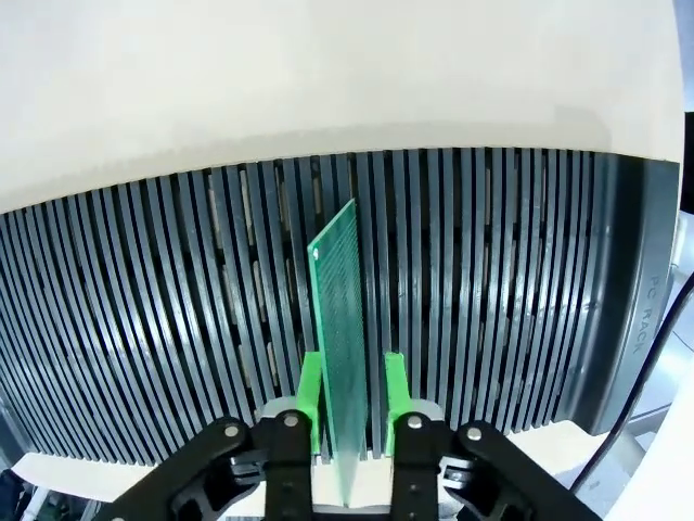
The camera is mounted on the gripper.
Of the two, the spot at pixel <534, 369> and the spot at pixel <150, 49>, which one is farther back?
The spot at pixel <534, 369>

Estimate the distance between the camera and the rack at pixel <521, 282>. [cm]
18.7 centimetres

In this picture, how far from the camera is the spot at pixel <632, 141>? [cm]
18.8 centimetres

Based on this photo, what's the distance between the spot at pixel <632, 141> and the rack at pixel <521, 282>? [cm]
12.6 centimetres

